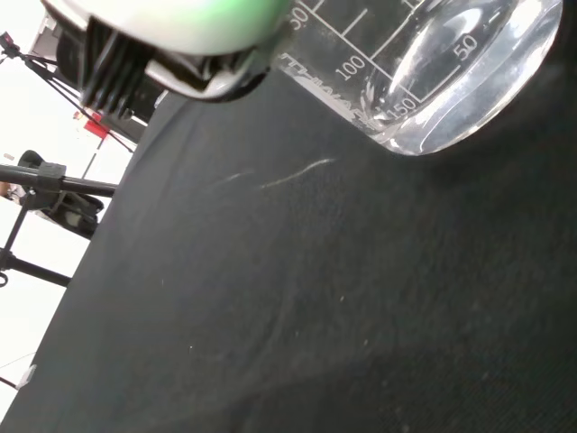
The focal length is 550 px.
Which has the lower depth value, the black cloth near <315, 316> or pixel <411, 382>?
Pixel <411, 382>.
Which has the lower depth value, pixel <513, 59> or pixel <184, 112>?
Pixel <513, 59>.
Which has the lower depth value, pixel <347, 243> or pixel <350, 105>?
Pixel <350, 105>.
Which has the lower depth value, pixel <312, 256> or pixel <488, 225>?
Pixel <488, 225>.
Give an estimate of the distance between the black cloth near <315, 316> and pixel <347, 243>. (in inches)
1.0 inches.
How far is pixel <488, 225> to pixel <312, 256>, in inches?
2.9 inches.
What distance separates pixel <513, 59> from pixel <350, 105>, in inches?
1.6 inches.
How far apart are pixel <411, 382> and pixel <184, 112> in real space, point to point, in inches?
19.4 inches.
